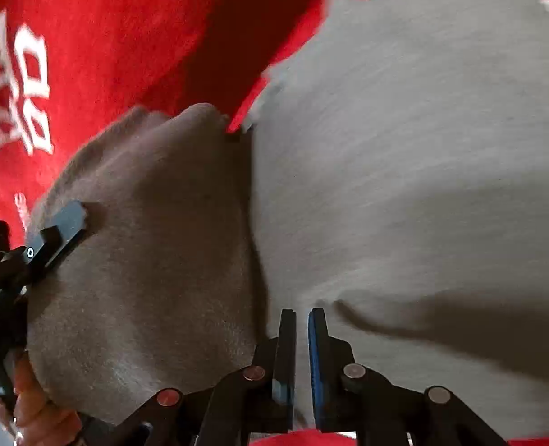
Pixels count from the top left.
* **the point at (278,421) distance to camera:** 6 cm
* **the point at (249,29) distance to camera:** 18 cm
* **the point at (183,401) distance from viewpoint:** 6 cm
